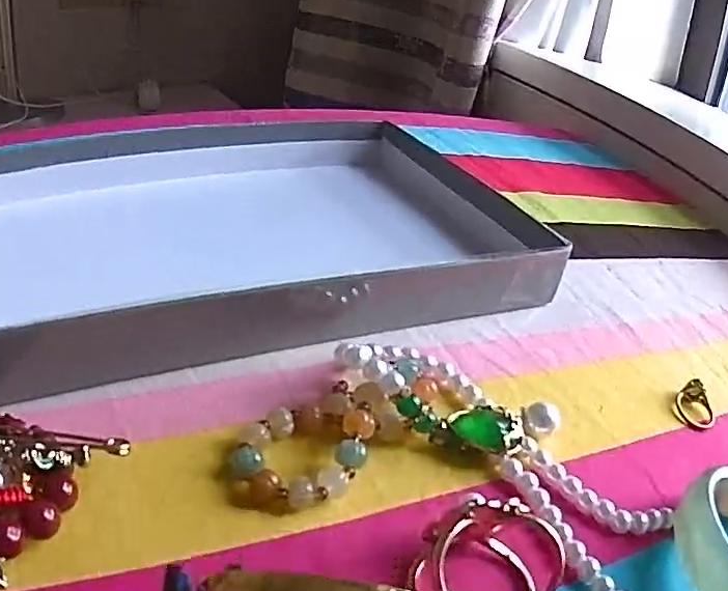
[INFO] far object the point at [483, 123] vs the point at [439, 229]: The point at [483, 123]
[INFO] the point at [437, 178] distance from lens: 38.2cm
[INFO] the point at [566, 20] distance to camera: 79.3cm
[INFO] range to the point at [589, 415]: 24.9cm
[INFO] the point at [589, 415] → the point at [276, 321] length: 13.2cm
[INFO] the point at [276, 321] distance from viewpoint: 23.1cm
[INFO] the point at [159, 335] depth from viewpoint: 20.7cm
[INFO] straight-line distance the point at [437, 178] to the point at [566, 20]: 57.1cm
